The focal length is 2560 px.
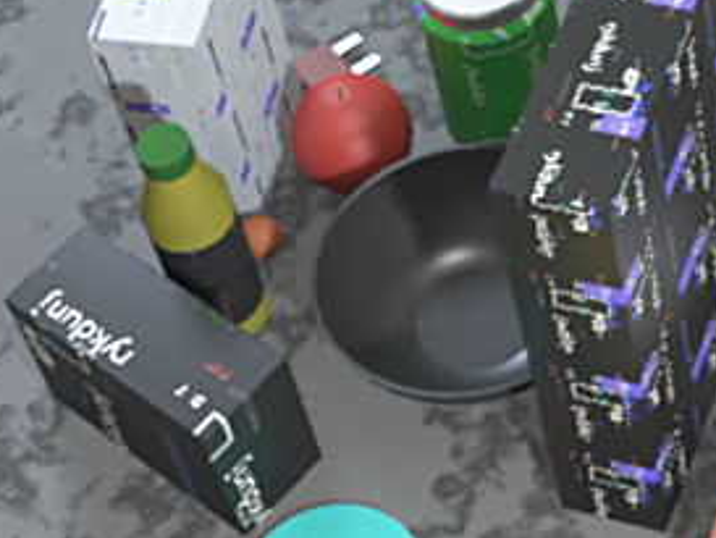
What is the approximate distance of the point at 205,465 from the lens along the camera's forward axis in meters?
1.330

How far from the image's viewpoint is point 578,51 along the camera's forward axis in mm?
1172

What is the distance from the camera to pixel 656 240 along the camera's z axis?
119.6cm

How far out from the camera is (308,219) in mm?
1500
